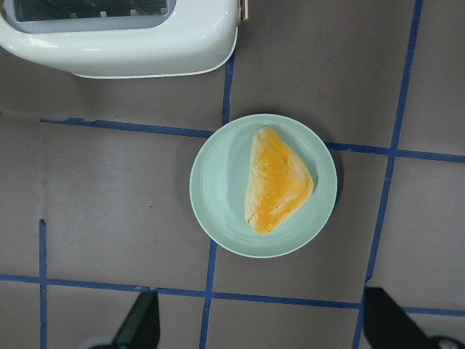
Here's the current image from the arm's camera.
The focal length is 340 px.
If I want the fingers aimed exactly at the toaster at (x=146, y=43), how do I shift them without going forward? No need to be exact. -> left: 9 centimeters; up: 16 centimeters
How far must I push the gripper forward so the fingertips line up with the toaster at (x=146, y=43)? No need to be exact. -> ~14 centimeters
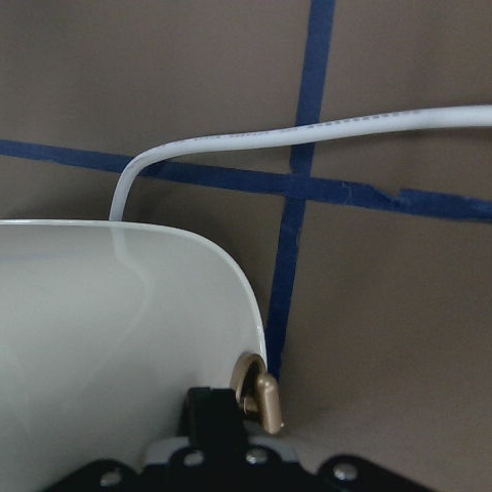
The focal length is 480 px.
How far must I push the gripper forward so the fingertips line up with the small lever knob at (x=260, y=396)? No need to be exact. -> ~3 centimeters
